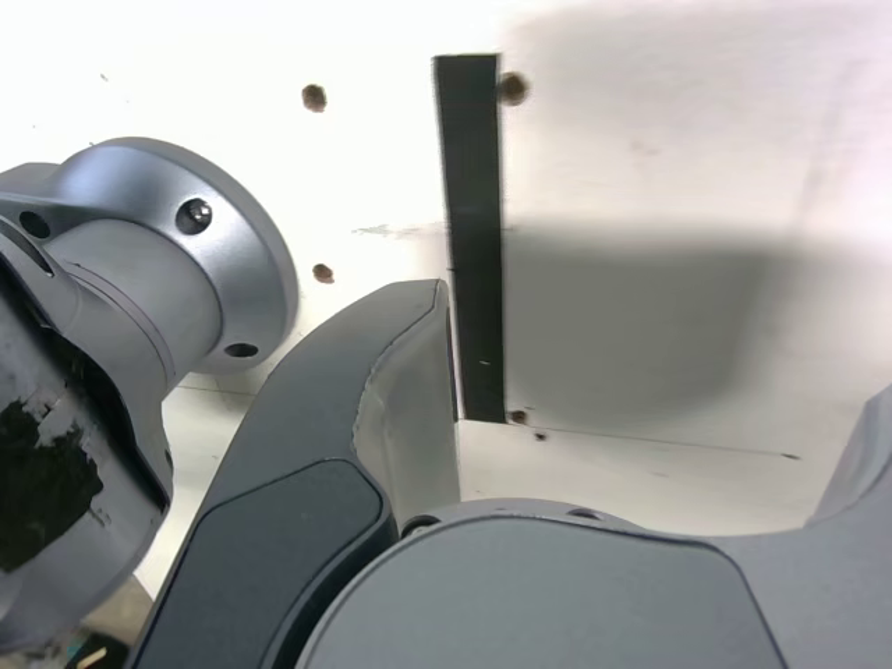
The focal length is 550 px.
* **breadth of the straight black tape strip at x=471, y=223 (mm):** 19
